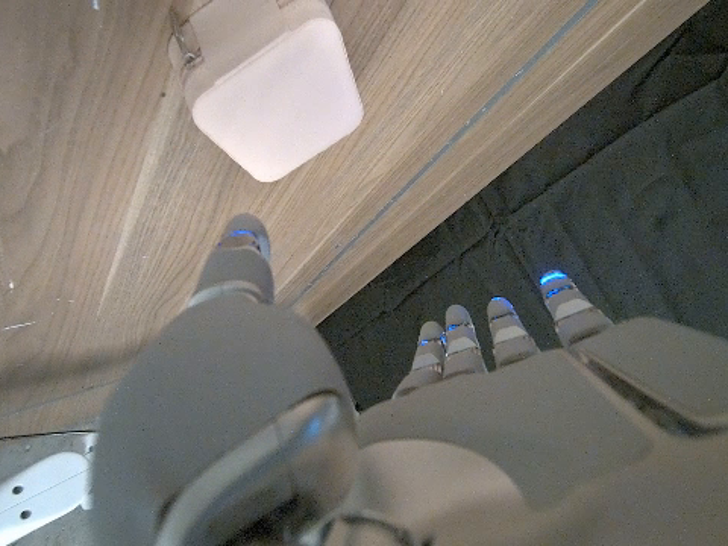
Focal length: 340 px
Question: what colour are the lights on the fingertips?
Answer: they're glowing blue.

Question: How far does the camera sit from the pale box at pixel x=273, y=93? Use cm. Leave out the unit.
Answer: 21.0

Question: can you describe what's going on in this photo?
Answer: a grey robot hand with glowing blue bands near its fingertips is reaching out over the edge of a wooden surface. a small pale pink case with rounded corners sits near the thumb, and there's dark wrinkled fabric off to the side.

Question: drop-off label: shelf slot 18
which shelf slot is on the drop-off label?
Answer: slot 18

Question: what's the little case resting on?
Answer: a wood-grain surface

